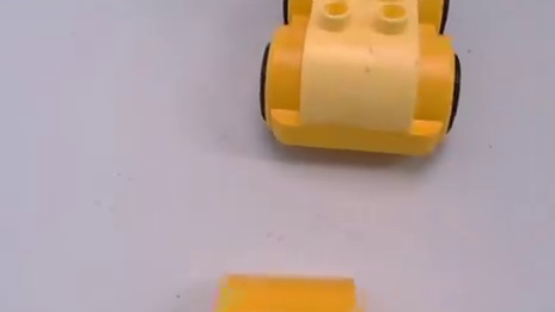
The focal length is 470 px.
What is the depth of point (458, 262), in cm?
13.3
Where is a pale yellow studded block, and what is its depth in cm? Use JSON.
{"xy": [361, 36], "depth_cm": 12.9}
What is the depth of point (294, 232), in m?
0.139
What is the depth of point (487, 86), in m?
0.175
